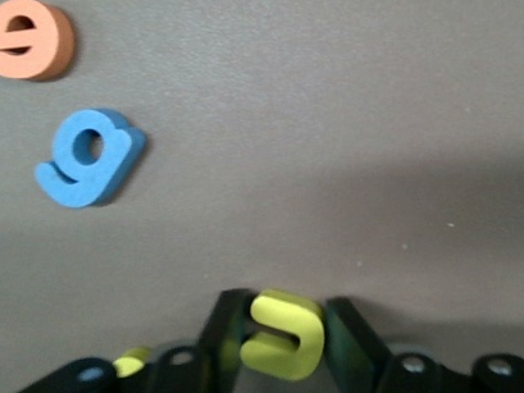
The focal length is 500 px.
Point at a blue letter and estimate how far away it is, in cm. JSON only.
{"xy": [89, 158], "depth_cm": 16.2}
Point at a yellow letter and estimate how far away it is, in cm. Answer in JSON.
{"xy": [308, 334], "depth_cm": 14.9}
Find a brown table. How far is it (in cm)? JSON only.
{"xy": [451, 26], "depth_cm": 14.6}
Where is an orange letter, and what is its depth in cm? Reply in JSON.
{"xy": [28, 39], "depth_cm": 15.7}
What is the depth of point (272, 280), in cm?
15.7
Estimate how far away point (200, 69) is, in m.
0.158
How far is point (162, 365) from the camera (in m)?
0.114
